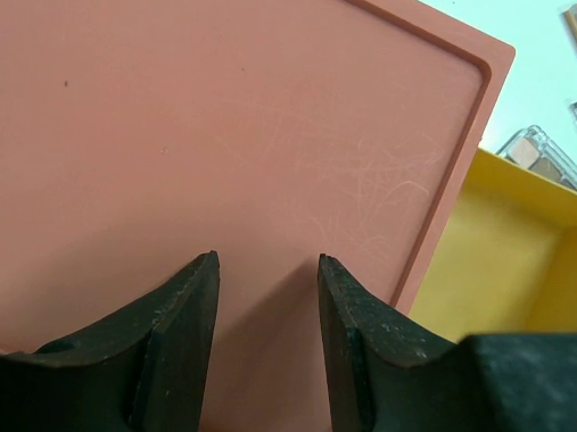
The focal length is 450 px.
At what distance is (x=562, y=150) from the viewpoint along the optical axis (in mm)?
320

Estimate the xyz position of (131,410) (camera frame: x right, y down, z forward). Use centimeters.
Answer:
(-2.3, 2.9, 6.6)

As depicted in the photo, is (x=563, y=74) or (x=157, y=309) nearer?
(x=157, y=309)

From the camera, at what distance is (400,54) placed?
6.37 inches

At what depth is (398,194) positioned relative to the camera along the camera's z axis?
159 millimetres

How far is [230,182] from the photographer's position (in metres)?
0.154

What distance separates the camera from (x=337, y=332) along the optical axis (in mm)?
90

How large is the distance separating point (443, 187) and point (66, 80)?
137 millimetres

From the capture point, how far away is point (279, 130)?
0.156 metres

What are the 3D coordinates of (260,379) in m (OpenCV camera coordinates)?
(-0.010, 0.055, 0.150)

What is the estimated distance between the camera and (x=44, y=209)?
5.80 inches

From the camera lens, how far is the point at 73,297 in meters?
0.146

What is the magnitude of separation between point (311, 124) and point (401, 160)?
0.035 m

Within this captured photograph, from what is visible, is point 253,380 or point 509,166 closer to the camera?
point 253,380

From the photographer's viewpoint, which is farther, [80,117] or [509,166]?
[509,166]

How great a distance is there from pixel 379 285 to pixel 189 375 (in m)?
0.077

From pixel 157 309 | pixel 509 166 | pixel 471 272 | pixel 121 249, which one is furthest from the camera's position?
pixel 471 272

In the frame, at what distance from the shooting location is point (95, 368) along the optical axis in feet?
0.177

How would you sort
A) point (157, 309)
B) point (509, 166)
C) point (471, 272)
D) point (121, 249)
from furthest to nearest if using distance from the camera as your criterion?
point (471, 272) → point (509, 166) → point (121, 249) → point (157, 309)

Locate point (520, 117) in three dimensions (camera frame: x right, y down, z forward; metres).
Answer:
(0.168, -0.071, 0.319)

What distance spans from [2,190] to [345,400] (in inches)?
5.20

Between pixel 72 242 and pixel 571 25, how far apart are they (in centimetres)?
36.8

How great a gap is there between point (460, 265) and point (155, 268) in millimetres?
225
